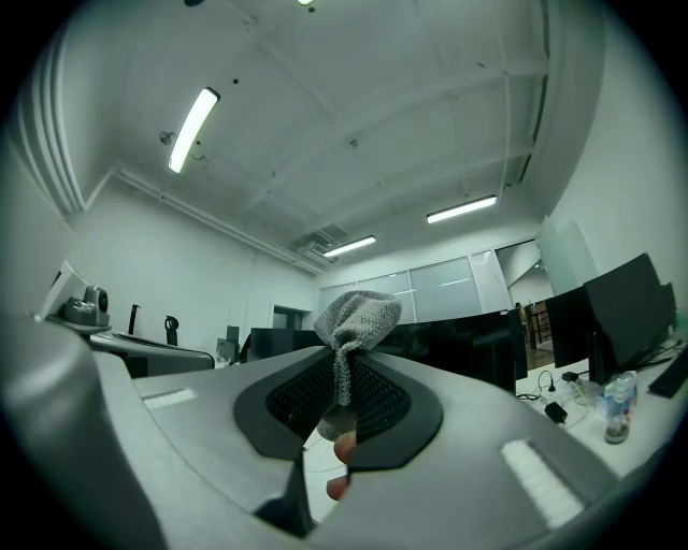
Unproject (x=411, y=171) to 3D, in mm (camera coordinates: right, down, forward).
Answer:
(1151, -1684, 2450)

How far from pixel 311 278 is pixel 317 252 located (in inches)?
37.59

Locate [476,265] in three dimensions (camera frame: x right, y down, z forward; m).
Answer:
(2.347, -0.046, 2.419)

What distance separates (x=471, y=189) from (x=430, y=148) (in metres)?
1.428

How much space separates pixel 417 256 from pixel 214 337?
4020mm

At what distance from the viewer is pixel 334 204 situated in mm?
3184

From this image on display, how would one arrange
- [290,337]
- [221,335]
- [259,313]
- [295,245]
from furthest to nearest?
[295,245], [259,313], [221,335], [290,337]

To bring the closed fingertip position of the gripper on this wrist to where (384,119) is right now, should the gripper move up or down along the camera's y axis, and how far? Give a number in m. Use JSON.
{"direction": "up", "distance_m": 1.993}

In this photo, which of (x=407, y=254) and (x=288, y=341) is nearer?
(x=288, y=341)

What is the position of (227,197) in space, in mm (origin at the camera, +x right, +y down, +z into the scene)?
(-2215, -1350, 2529)

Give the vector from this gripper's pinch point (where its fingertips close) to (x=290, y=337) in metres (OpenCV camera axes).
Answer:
(-0.289, 0.329, 0.722)

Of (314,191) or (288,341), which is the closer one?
(288,341)

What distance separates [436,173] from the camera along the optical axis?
2213mm

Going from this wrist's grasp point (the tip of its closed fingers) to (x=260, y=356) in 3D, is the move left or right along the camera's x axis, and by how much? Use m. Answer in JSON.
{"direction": "left", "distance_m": 0.606}

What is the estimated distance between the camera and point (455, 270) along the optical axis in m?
2.622

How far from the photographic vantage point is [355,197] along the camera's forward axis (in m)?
3.010

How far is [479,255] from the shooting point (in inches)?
95.49

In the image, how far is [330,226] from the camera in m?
3.876

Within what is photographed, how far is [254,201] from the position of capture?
256.8cm

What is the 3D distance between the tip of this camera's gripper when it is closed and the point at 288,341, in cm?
85.8

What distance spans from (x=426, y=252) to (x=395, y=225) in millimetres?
1006

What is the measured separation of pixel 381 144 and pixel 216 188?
113.24 inches

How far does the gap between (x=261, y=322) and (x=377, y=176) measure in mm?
3505

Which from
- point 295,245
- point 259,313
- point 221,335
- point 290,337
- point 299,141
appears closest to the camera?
point 290,337

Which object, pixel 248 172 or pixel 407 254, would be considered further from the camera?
pixel 407 254

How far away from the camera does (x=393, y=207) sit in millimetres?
3305

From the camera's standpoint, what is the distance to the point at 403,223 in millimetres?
3474
